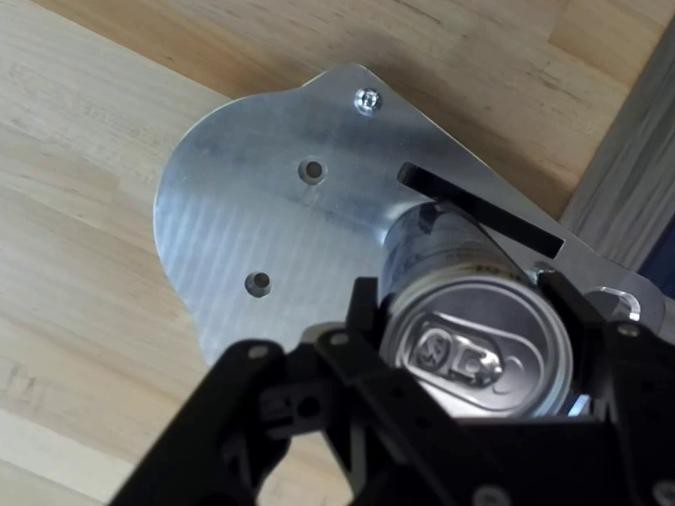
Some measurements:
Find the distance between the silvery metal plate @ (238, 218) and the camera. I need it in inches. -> 11
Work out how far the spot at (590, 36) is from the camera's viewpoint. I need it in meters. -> 0.27
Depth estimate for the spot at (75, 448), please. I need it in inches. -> 13
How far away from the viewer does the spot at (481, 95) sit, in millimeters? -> 278
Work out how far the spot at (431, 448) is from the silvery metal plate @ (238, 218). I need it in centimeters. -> 22
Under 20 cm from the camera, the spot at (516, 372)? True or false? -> true
